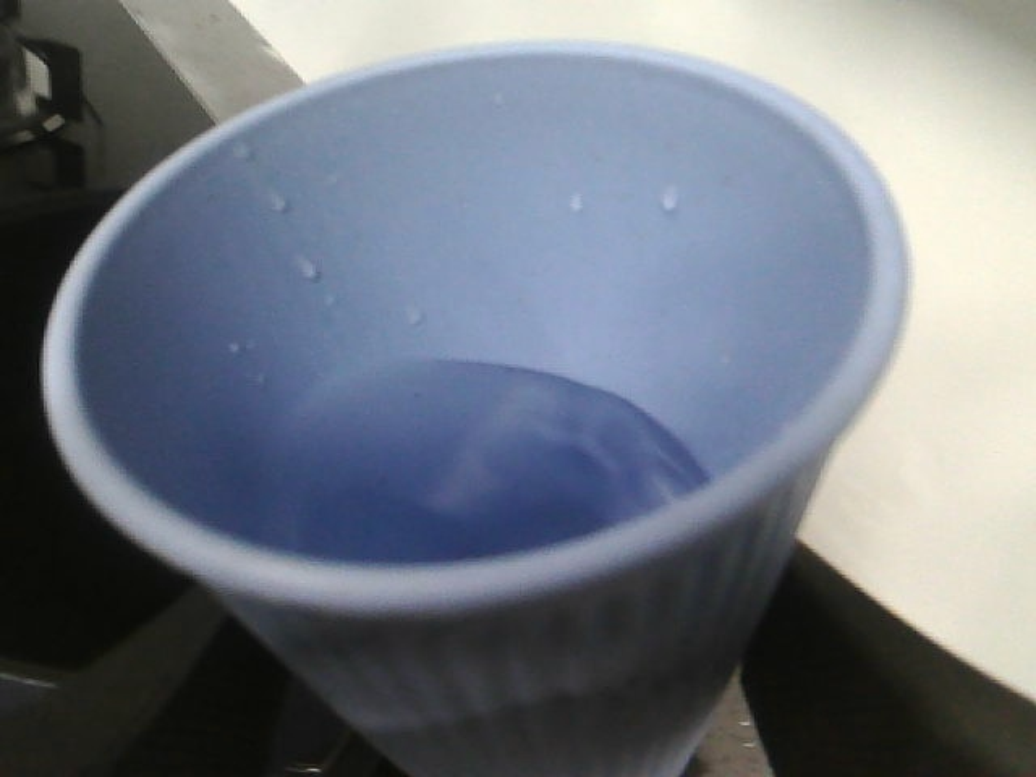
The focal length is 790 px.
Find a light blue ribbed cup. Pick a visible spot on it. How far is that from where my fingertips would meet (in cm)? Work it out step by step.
Where the fingertips would meet: at (528, 587), depth: about 11.7 cm
Light blue ribbed cup: at (632, 222), depth: about 10.6 cm
Forward = object depth - fingertip depth = 10.6 - 11.7 = -1.1 cm
Right of the fingertips: about 1.4 cm
Down from the fingertips: about -5.2 cm
Straight-line distance = sqrt(forward^2 + right^2 + down^2) = sqrt((-1.1)^2 + 1.4^2 + (-5.2)^2) = 5.5 cm
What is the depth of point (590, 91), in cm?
9.8
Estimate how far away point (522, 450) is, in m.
0.13
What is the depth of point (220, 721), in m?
0.09
